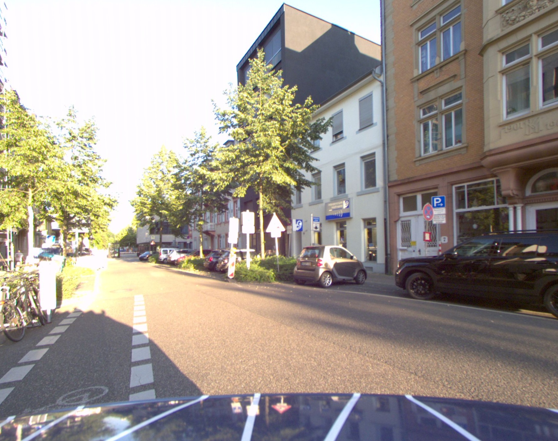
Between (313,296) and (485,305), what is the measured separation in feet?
14.3

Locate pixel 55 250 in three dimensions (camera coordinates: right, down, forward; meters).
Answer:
(-17.13, 2.30, 21.09)

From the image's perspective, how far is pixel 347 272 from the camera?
11.1 metres

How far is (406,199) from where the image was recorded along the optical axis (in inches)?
608

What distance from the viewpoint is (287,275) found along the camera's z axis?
12.6 m

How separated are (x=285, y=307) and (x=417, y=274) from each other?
3598 millimetres

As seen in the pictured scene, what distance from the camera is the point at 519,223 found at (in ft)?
34.2

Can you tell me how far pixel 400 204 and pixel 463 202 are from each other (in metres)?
2.55

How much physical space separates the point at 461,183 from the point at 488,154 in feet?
7.09

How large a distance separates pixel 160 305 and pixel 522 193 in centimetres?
1206

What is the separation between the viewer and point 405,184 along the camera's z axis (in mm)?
14297

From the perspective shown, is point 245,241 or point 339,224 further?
point 245,241

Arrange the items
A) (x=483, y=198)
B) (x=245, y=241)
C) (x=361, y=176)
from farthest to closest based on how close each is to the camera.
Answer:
(x=245, y=241), (x=361, y=176), (x=483, y=198)

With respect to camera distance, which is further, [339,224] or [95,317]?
[339,224]

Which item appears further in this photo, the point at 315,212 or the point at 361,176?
the point at 315,212

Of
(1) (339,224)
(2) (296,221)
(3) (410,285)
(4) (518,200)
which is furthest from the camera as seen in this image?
(2) (296,221)

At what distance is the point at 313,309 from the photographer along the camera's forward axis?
733 cm

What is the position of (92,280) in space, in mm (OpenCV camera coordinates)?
(-10334, 3295, 15258)

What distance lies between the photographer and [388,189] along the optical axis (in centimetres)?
1508

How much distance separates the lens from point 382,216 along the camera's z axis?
1543 cm

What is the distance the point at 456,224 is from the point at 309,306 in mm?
8258

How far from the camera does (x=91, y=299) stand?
933 cm

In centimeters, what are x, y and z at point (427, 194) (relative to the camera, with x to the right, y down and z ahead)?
(652, -110, 1375)
